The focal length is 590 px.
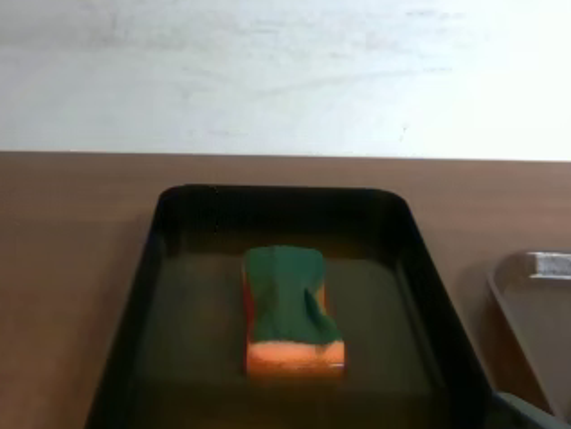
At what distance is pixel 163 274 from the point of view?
0.421 meters

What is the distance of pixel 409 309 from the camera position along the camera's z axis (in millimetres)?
403

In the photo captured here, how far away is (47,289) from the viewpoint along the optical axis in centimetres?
40.3

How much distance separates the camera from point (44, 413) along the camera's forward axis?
0.996 feet

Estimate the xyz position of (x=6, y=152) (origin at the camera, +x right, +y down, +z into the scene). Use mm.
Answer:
(-314, -70, 621)

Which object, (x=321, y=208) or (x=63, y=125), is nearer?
(x=321, y=208)

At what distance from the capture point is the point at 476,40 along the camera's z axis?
58.8 centimetres

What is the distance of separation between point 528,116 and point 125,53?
0.409m

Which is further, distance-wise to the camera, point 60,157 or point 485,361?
point 60,157

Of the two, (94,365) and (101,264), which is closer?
(94,365)

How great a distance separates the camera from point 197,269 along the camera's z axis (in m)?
0.429

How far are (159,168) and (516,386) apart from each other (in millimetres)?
389

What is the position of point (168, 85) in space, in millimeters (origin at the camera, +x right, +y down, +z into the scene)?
(-123, -134, 598)

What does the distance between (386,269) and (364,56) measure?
24.4cm

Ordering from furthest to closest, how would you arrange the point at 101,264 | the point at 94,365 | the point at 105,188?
the point at 105,188 > the point at 101,264 > the point at 94,365

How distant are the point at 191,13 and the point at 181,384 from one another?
377mm

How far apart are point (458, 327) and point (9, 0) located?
19.94 inches

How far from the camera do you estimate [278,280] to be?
0.374 m

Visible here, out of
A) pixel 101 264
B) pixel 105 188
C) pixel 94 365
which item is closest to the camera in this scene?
pixel 94 365

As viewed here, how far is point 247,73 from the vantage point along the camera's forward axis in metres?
0.594

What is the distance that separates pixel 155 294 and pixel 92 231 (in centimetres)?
11.6

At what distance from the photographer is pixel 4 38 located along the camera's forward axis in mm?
568

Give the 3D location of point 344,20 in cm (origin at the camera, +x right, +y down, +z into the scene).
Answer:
(5.4, -18.4, 57.3)
